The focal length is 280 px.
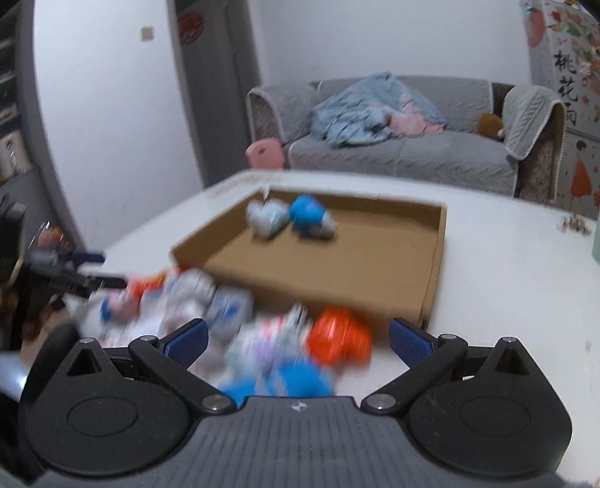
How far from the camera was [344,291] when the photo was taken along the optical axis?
0.302 metres

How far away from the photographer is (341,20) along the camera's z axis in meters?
1.403

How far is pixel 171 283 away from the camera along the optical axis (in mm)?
288

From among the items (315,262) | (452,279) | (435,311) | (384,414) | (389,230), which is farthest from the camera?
(389,230)

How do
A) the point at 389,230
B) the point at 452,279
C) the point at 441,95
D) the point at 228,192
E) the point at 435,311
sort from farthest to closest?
1. the point at 441,95
2. the point at 228,192
3. the point at 389,230
4. the point at 452,279
5. the point at 435,311

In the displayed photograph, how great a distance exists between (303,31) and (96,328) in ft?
7.189

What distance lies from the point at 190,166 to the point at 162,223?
1.156m

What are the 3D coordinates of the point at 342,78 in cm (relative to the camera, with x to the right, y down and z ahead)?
(30.2, -125.4, 166.4)

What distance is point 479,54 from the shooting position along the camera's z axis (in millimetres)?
1100

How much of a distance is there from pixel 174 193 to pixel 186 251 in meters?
1.342

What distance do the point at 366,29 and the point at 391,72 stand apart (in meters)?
0.362

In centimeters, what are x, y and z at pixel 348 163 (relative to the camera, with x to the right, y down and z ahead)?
(23.5, -44.2, 128.0)

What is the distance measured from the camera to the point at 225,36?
1.670 metres

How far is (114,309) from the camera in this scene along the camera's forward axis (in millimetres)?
289

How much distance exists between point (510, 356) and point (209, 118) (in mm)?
2511

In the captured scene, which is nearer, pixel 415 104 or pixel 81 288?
pixel 81 288

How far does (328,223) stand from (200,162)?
1.515 meters

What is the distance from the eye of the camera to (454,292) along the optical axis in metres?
0.275

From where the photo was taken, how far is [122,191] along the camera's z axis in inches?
47.51

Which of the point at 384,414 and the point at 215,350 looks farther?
the point at 215,350

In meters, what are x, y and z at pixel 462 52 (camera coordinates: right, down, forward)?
(1.018, -1.267, 1.159)

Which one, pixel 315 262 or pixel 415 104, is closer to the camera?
pixel 315 262

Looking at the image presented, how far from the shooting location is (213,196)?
26.19 inches
